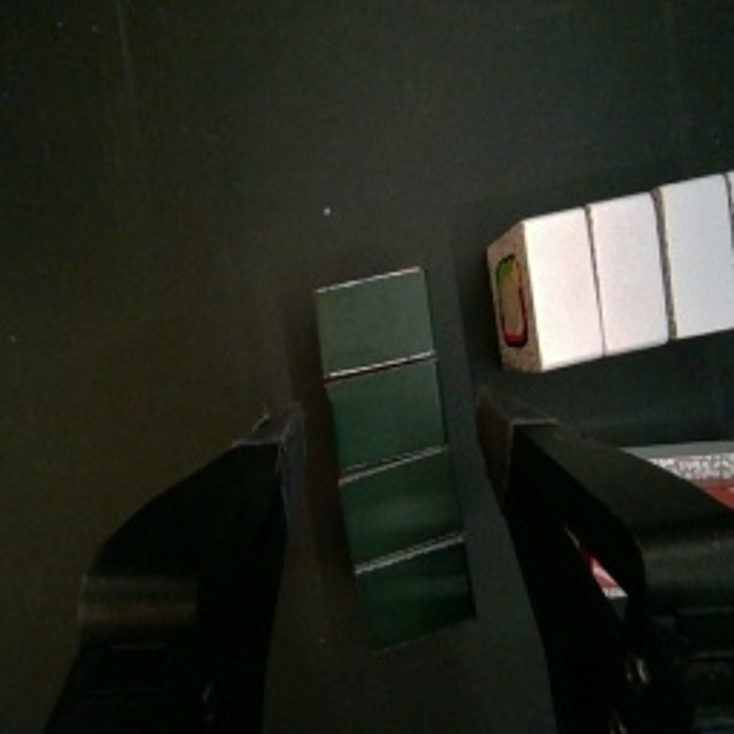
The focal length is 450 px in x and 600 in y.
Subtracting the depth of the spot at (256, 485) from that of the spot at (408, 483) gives 4.1 cm.
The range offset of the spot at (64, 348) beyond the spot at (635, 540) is 10.8 cm.
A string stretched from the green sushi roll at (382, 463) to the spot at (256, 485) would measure 5.0 cm.
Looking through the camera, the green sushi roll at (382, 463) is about 13.7 cm away.
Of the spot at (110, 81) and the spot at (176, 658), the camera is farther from the spot at (110, 81).
